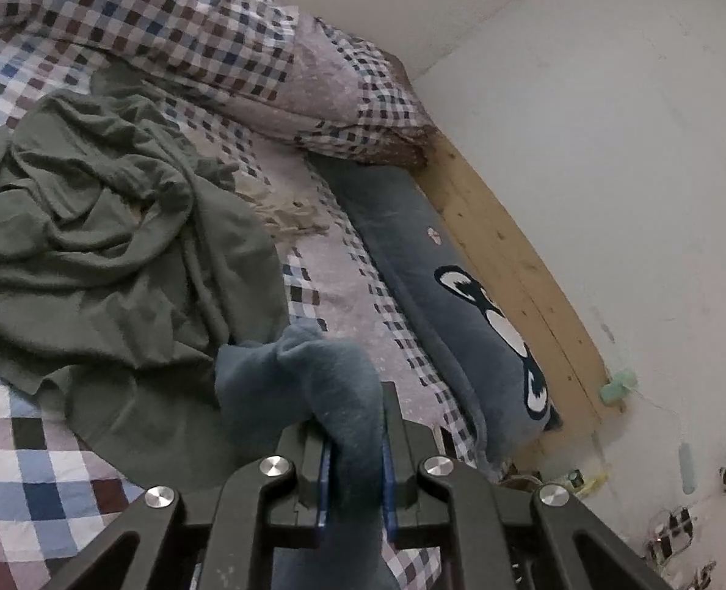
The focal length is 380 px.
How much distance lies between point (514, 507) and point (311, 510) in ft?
0.148

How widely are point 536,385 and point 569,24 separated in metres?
1.493

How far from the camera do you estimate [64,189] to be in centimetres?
27.2

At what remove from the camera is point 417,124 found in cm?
106.0

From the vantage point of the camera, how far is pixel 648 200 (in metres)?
0.952

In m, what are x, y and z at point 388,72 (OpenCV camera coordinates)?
(0.081, -0.683, 1.007)

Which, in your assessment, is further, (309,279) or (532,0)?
(532,0)

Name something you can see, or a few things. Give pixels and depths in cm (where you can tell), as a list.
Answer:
- checked duvet [146,0]
- long blue-grey cartoon pillow [457,300]: 90.5 cm
- blue-grey fleece garment [323,380]: 9.5 cm
- crumpled olive-green garment [96,239]: 27.9 cm

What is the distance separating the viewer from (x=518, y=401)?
763mm

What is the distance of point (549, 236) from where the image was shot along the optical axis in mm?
1116

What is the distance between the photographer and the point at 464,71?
1.340 m

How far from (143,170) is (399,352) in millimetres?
596

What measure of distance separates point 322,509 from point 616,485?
1.294 metres

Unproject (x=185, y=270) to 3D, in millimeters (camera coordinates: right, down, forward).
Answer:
(-175, -24, 341)

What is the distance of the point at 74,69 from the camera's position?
1.188 feet

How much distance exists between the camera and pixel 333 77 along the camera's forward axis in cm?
81.5

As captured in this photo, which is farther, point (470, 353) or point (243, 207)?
point (470, 353)

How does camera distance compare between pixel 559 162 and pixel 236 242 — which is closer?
pixel 236 242
